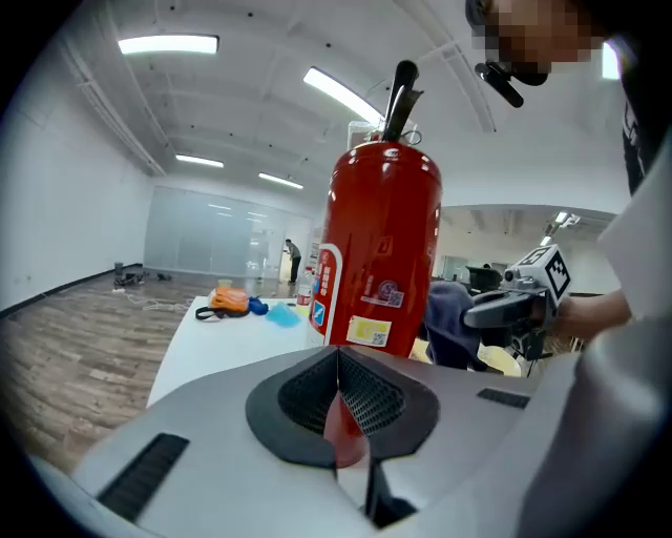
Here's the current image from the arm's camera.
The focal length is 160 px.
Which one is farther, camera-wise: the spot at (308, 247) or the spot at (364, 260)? The spot at (308, 247).
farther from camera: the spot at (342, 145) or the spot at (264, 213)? The spot at (264, 213).
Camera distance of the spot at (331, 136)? Roughly 2.71 m.
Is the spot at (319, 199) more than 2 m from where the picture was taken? Yes.
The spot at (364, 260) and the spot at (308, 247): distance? Roughly 5.06 m.
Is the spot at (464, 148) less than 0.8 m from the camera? No.
